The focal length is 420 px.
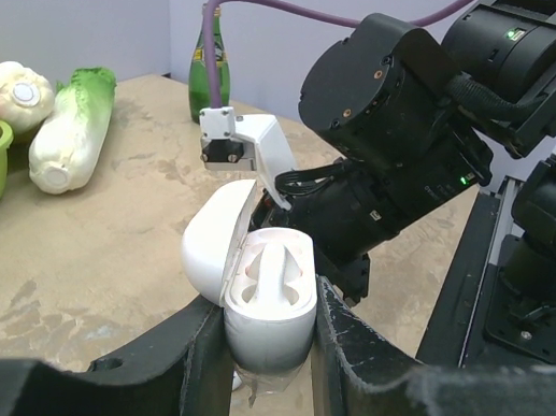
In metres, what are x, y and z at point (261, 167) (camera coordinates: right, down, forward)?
(-0.010, -0.026, 0.269)

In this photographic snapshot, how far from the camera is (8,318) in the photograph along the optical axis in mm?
358

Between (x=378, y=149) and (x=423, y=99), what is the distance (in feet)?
0.108

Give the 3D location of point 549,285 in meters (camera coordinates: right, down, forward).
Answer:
(0.273, 0.078, 0.405)

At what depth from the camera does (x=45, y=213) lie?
48.1 centimetres

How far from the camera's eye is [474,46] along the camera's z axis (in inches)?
9.18

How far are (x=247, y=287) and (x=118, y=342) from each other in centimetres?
28.6

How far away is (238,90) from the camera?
0.891m

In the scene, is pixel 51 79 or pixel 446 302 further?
pixel 51 79

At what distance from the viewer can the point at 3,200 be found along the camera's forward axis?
49.2 centimetres

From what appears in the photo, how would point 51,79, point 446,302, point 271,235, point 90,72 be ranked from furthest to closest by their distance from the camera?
1. point 51,79
2. point 90,72
3. point 446,302
4. point 271,235

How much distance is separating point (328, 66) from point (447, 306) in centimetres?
31.8

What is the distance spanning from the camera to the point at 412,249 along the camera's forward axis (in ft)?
1.642

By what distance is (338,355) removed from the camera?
7.9 cm

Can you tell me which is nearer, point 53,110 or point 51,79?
point 53,110

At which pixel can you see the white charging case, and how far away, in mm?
(271, 301), 103 mm

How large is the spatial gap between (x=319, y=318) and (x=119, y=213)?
438 mm

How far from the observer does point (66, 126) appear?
0.514 metres
